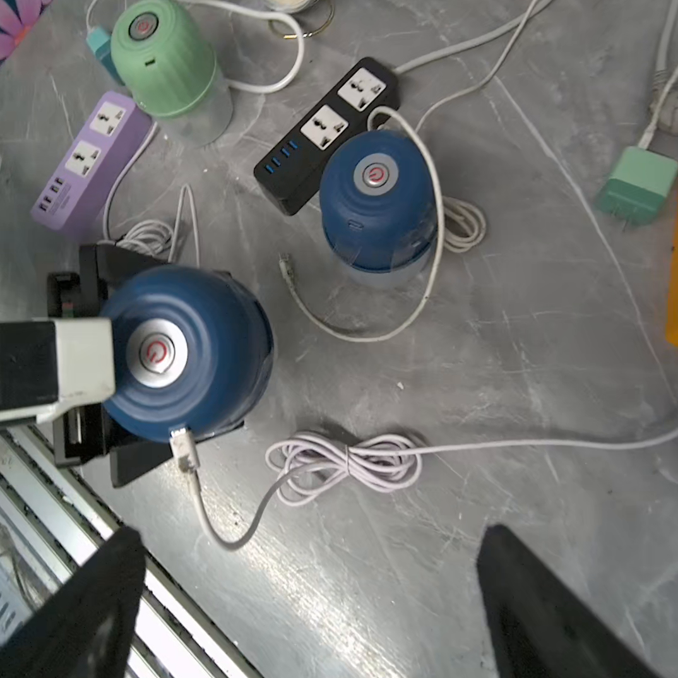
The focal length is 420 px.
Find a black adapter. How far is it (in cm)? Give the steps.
Location: (289, 169)
Endpoints: (268, 197), (391, 71)
Span in the image = sqrt((391 - 268)^2 + (197 - 71)^2) = 176 px
Real span: about 16.1 cm
Depth = focal length * real span / span in the image = 420 * 16.1 / 176 = 38.4 cm
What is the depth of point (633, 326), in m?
0.328
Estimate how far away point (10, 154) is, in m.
0.538
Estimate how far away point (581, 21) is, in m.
0.406
